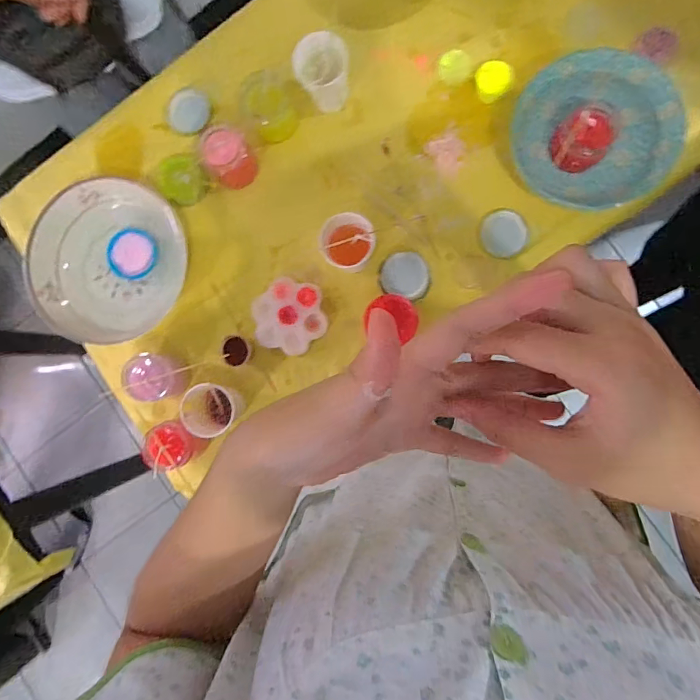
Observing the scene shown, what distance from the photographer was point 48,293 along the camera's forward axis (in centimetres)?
67.5

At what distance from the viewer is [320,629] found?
225 mm

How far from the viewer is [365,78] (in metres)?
0.649

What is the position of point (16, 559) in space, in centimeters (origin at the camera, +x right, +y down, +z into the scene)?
(-59.7, 37.6, 78.2)

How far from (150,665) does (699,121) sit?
914 millimetres

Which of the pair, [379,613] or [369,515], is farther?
[369,515]

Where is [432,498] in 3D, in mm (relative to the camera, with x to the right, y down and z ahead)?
(65, 118, 346)

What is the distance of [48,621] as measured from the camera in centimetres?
169.6

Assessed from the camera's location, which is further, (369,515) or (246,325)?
(246,325)

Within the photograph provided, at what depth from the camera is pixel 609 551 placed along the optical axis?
27.2 centimetres

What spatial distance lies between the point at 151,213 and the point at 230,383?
11.49 inches

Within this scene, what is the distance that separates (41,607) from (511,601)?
212.2cm

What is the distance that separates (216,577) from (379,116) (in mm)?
641

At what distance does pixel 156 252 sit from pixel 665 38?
0.840 m

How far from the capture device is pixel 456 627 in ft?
0.712

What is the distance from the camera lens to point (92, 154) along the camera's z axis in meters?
0.725

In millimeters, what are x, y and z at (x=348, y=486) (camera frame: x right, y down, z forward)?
(-1, 128, 409)

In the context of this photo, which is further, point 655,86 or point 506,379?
point 655,86

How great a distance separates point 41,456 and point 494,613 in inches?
79.10

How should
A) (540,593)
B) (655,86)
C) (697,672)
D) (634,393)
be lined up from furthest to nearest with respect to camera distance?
1. (655,86)
2. (540,593)
3. (697,672)
4. (634,393)

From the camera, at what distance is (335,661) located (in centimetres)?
20.7

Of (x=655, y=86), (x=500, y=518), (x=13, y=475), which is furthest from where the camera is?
(x=13, y=475)

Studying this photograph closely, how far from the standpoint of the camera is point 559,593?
0.234 m
